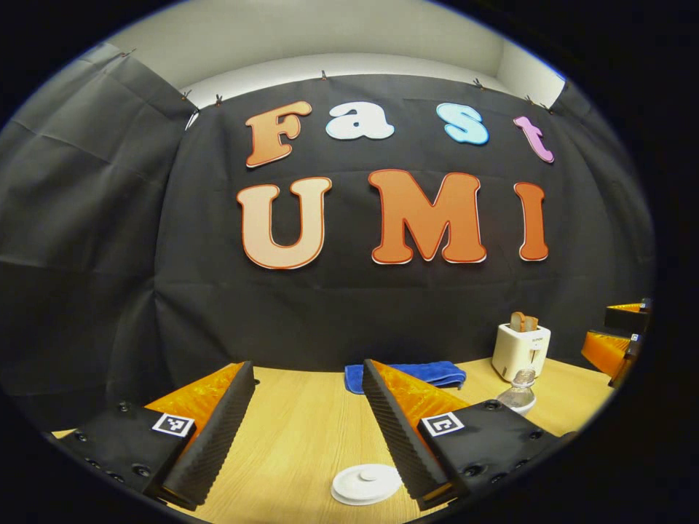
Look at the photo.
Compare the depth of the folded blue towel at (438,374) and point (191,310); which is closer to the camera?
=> The folded blue towel at (438,374) is closer.
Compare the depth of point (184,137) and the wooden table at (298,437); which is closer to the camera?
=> The wooden table at (298,437) is closer.
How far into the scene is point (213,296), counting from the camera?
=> 66.8 centimetres, roughly.
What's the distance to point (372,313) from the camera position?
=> It's roughly 66.8 centimetres from the lens.
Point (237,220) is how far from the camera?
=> The camera is 69.3 centimetres from point (237,220).
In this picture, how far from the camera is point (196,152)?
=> The camera is 67.9 centimetres from point (196,152).
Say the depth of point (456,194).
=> Estimated at 64.5 centimetres.
